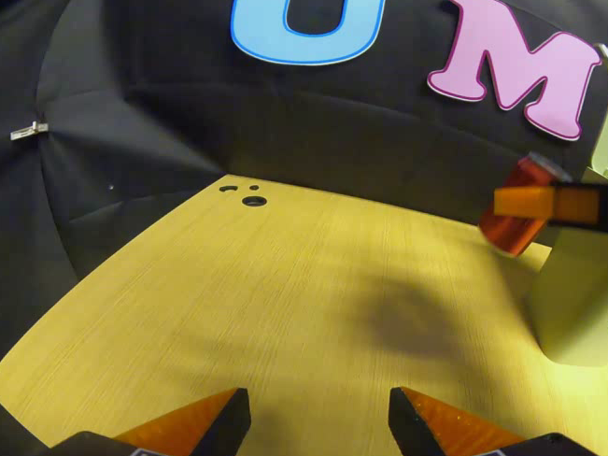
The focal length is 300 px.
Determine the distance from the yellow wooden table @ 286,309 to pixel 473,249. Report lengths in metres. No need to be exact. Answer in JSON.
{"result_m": 0.43}

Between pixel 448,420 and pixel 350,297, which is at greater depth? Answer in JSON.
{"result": "pixel 350,297"}

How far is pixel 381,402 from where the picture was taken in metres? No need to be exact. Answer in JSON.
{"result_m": 0.25}

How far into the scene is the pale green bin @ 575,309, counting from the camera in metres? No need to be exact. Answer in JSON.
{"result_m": 0.25}

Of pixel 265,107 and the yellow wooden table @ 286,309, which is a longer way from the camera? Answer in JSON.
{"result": "pixel 265,107"}

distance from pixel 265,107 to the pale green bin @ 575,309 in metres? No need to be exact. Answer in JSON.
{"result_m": 0.69}

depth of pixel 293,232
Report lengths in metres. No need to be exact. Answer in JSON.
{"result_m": 0.55}

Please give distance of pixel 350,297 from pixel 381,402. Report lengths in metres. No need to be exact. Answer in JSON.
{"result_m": 0.18}

